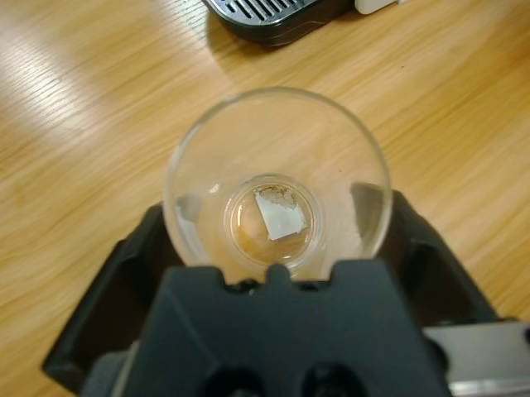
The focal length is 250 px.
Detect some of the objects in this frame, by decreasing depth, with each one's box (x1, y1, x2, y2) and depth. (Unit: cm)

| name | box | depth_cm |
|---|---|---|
| white paper piece | [255, 191, 306, 241] | 14.5 |
| black coffee machine | [43, 192, 530, 397] | 4.7 |

